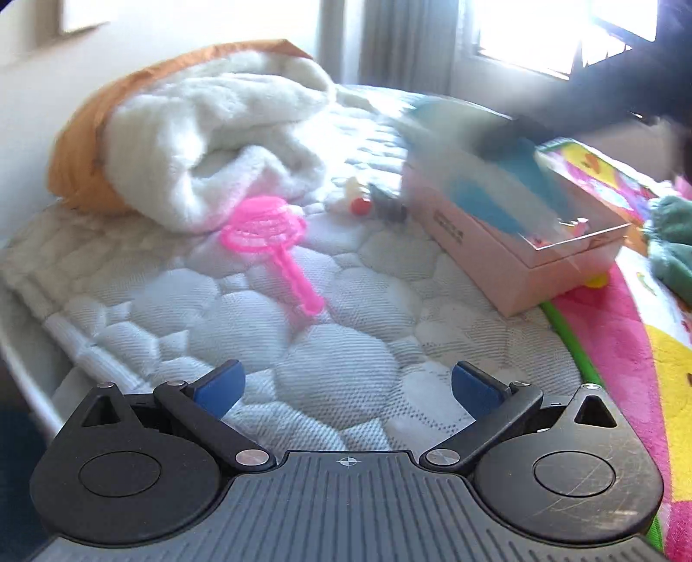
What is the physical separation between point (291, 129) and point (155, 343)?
0.294 m

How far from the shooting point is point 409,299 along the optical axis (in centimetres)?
25.1

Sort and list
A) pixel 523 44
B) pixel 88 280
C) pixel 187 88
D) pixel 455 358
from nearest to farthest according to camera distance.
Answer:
pixel 455 358
pixel 88 280
pixel 187 88
pixel 523 44

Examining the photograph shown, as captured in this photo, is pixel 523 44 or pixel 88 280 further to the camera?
pixel 523 44

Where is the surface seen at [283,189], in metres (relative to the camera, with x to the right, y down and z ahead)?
(-0.071, -0.106, 0.344)

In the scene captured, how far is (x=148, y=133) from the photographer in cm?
22.7

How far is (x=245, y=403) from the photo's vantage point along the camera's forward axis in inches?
6.78

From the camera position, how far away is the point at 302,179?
362 mm

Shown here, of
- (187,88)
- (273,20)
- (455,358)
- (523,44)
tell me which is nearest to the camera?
(455,358)

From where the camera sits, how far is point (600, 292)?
0.866 feet

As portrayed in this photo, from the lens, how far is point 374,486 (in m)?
0.053

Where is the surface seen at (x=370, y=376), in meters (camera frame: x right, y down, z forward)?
(0.014, 0.057, 0.195)

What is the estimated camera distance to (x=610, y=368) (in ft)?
0.631

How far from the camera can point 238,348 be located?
0.202 metres

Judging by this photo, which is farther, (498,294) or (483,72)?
(483,72)

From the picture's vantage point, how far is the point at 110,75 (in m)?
0.436

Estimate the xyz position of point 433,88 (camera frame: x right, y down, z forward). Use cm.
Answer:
(53.8, -122.7, 169.9)

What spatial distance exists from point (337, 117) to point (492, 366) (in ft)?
1.500

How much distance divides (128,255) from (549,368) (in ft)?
1.262

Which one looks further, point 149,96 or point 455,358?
point 149,96

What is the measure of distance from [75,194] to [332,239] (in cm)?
28.9

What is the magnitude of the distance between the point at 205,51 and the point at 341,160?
248 millimetres

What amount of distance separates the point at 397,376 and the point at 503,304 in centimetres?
11.1
